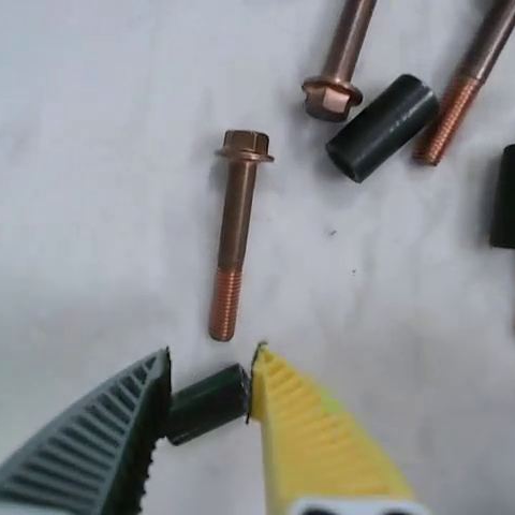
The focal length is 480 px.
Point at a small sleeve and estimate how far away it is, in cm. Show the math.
Position in the image: (207, 403)
Edges: (196, 381), (216, 428)
Size in pixels = √((216 − 196)² + (428 − 381)²) = 51 px
Actual size ≈ 1.8 cm
Distance from the camera = focal length × actual size / size in pixels = 480 × 1.8 / 51 = 16.9 cm
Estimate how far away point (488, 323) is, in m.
0.172
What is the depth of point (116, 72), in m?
0.174
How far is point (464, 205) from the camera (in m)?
0.168
